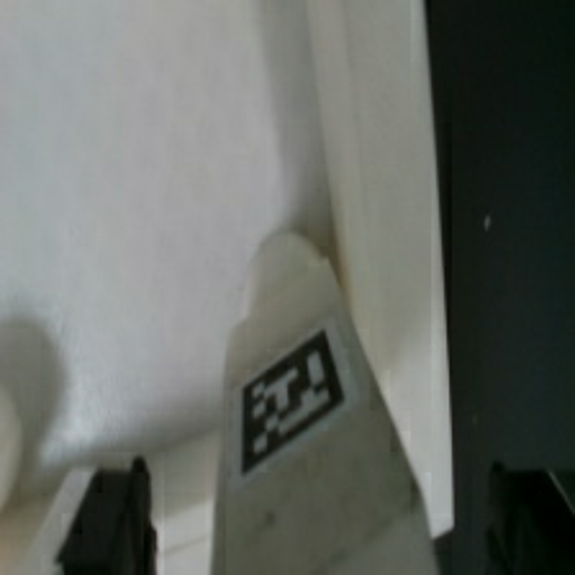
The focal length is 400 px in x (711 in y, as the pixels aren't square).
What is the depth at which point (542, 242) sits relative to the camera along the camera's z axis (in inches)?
5.91

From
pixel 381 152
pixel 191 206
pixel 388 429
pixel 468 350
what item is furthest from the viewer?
pixel 468 350

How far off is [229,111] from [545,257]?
0.391 ft

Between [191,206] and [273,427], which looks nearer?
[273,427]

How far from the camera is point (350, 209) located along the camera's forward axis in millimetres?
113

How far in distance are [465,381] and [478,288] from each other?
0.070ft

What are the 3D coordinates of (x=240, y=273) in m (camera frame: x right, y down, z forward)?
(-0.018, -0.002, 0.140)

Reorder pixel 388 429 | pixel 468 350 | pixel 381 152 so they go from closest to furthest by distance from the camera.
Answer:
1. pixel 388 429
2. pixel 381 152
3. pixel 468 350

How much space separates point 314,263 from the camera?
0.429 ft

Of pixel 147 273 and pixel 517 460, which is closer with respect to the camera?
pixel 147 273

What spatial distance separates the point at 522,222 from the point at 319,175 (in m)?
0.076

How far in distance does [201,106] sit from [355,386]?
0.080 m

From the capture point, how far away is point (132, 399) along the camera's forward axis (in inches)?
5.70

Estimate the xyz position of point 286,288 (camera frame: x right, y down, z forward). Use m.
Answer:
(-0.002, 0.001, 0.116)

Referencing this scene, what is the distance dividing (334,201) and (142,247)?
6.5 centimetres

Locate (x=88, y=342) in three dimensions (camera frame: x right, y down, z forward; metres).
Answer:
(-0.070, 0.011, 0.140)

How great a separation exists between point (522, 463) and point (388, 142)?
0.356 ft

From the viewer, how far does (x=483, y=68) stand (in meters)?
0.137

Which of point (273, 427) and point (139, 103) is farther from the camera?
point (139, 103)

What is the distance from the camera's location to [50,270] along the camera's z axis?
0.442ft

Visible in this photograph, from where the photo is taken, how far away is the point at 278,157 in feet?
0.441

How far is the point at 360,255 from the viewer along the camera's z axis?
0.115 meters

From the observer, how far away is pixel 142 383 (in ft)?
0.473
